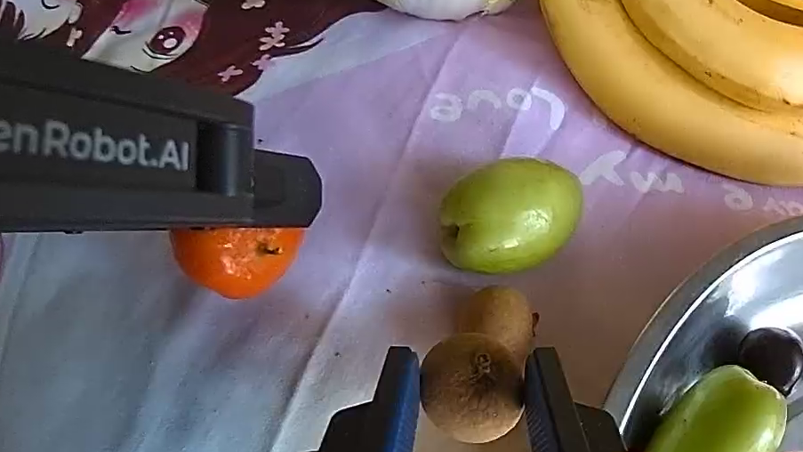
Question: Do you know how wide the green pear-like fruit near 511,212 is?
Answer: 4.6 cm

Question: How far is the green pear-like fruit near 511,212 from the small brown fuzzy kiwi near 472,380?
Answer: 6.1 cm

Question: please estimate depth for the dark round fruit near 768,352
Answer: 15.9 cm

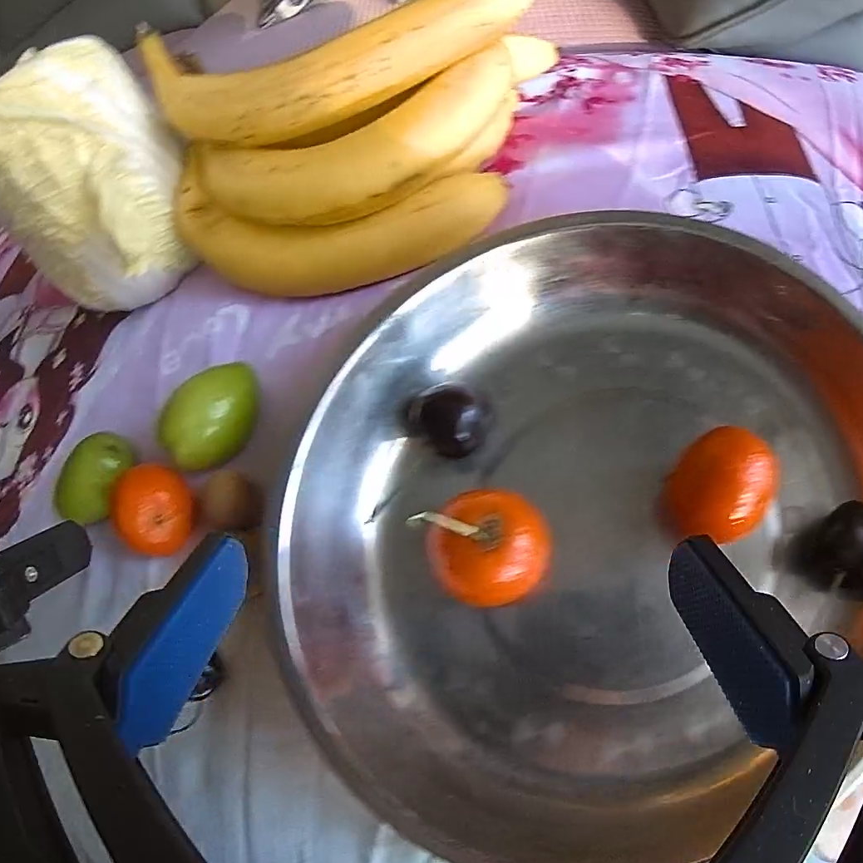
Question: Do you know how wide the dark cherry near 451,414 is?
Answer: 2.9 cm

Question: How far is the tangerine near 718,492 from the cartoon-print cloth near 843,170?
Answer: 22.4 cm

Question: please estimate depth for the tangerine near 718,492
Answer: 13.2 cm

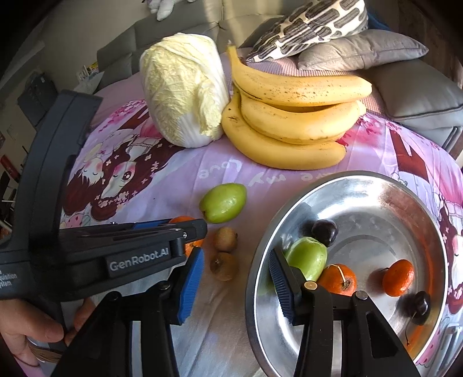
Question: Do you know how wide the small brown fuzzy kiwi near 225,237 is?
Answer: 2.2 cm

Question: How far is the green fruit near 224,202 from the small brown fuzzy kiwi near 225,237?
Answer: 3.3 cm

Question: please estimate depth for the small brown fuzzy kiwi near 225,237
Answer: 16.1 cm

